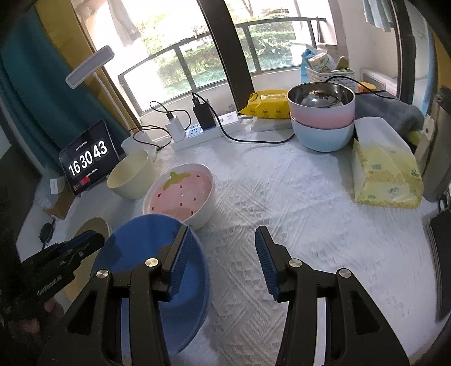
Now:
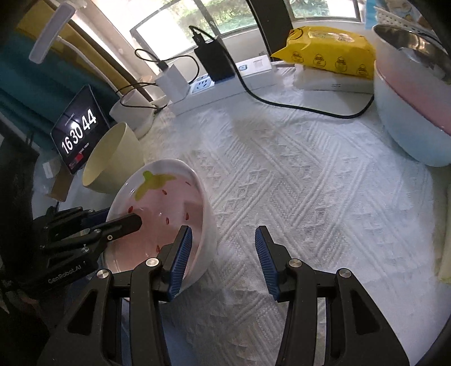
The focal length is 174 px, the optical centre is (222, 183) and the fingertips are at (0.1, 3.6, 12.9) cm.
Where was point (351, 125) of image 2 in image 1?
[283, 146]
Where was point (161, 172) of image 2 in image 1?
[182, 172]
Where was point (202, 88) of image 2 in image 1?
[195, 133]
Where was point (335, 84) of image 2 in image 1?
[275, 125]
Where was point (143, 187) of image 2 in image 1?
[168, 182]
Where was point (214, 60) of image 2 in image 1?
[204, 115]
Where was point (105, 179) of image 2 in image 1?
[129, 186]
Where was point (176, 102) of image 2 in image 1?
[177, 142]
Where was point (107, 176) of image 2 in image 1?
[131, 184]
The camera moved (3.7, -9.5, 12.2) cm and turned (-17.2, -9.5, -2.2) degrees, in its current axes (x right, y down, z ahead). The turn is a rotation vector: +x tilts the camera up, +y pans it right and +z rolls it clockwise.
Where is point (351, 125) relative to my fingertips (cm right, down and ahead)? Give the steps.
Match in image 1: (283, 146)
Lens distortion: too large to triangulate
Depth by eye ~ 13.5 cm
Right of the camera ~ 13.2 cm
Down from the camera ~ -6.0 cm
Offset = (right, down, depth) - fingertips = (13.2, -6.0, 13.5) - (0.1, 3.6, 12.9) = (13.1, -9.6, 0.6) cm
Would closing now pinch that exact spot? no
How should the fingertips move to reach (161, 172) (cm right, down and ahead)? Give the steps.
Match in image 1: (182, 172)
Lens distortion: small
With the camera's turn undone = (182, 172) rotated by (17.2, 9.5, 2.2) degrees = (212, 117)
Disparity in y = 117 - 172 = -55 px
Pixels from centre = 117 - 183 = -66 px
Depth = (focal length * move down - pixels from centre * move ahead) / disparity = (174 * (-9.5) - (-66) * 12.2) / (-55) = (-1653 - (-805.2)) / (-55) = -847.8 / (-55) = 15.4 cm
Right of the camera ~ -5.7 cm
Down from the camera ~ -1.1 cm
Offset = (right, down, depth) - fingertips = (-5.7, -1.1, 15.4) - (0.1, 3.6, 12.9) = (-5.8, -4.7, 2.5) cm
Would closing now pinch that exact spot? no
